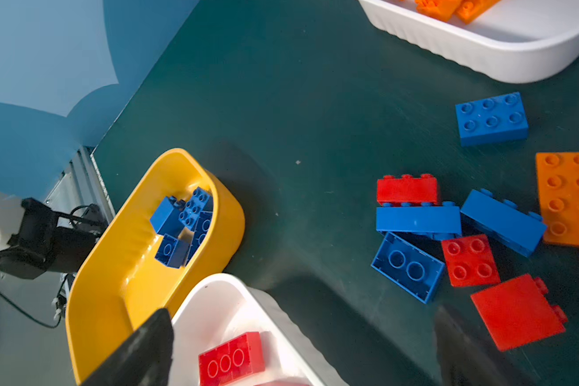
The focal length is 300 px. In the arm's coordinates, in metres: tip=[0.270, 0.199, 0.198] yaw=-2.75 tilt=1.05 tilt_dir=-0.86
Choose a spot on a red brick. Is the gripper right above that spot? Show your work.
Red brick: at (517, 312)
Spot straight below the gripper: (407, 322)
Gap right in the picture ≈ 0.074 m
Gap up in the picture ≈ 0.004 m
Picture right, in the arm's axes = (cos(yaw), sin(yaw)) = (cos(-2.75), sin(-2.75)) = (-0.924, -0.382)
Picture up, in the arm's axes = (-sin(yaw), cos(yaw)) = (0.382, -0.924)
Move = gap right * picture right + gap up * picture up = 0.074 * (-0.924, -0.382) + 0.004 * (0.382, -0.924) = (-0.067, -0.032) m
Target = tip + move = (0.270, 0.199) + (-0.067, -0.032) = (0.203, 0.167) m
Distance to move = sqrt((-0.067)^2 + (-0.032)^2) = 0.074 m
Lined up (within 0.02 m)? 0.074 >= 0.02, so no
